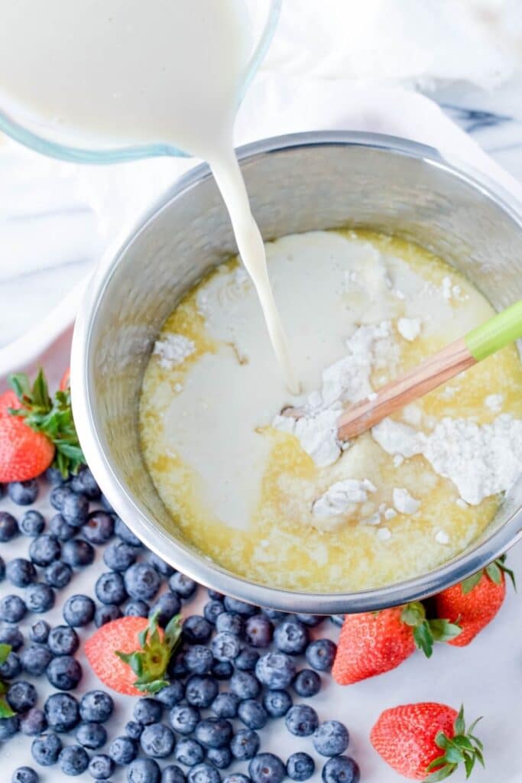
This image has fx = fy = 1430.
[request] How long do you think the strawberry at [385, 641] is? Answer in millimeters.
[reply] 49 millimeters
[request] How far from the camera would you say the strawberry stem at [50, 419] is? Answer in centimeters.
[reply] 57.4 centimeters
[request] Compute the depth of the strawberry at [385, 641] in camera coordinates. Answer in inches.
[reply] 21.5 inches
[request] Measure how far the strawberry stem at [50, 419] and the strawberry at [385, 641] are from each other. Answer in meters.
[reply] 0.160 meters
